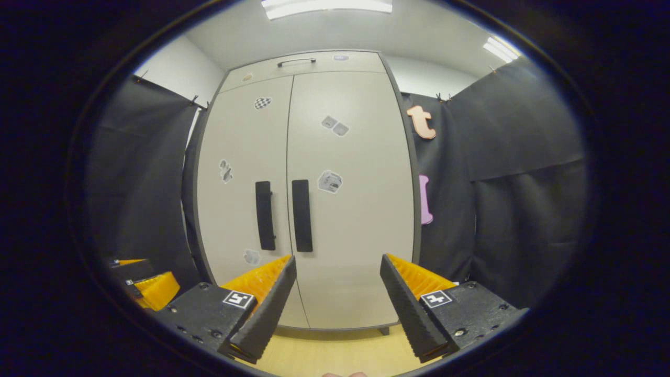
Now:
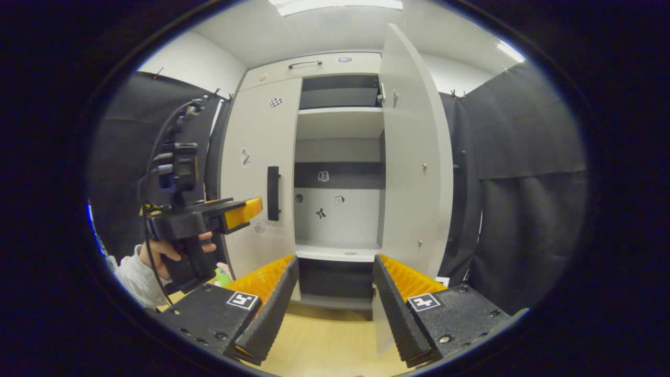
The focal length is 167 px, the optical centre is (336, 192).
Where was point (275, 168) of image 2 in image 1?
[265, 184]
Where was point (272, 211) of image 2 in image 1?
[266, 237]
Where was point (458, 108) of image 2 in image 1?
[445, 112]
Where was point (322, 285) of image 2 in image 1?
hidden
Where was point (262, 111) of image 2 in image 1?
[246, 114]
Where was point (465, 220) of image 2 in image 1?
[460, 223]
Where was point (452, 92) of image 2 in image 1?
[437, 95]
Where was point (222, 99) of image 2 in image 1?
[199, 108]
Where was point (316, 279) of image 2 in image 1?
hidden
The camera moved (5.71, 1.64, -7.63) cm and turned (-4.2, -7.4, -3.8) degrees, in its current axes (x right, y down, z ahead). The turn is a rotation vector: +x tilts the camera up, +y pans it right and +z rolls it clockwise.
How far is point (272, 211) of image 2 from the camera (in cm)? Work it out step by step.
In image 1: (266, 237)
Lens distortion: too large to triangulate
Depth by eye ≈ 37.9 cm
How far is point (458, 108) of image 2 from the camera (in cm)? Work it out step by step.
In image 1: (445, 112)
Lens distortion: too large to triangulate
Depth by eye ≈ 80.4 cm
